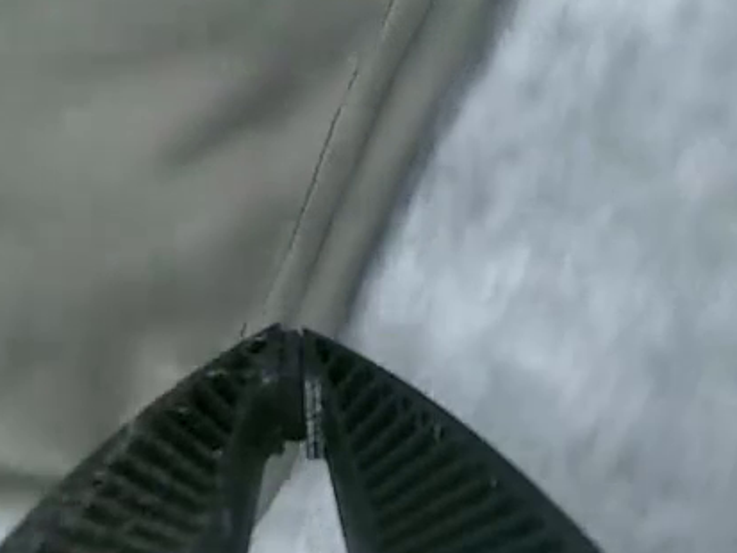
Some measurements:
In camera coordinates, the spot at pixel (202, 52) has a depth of 14.7 cm.
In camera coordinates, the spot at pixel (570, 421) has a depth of 17.6 cm.
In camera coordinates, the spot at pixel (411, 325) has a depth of 16.8 cm.
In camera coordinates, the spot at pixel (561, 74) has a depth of 14.8 cm.
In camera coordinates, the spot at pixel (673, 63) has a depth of 14.6 cm.
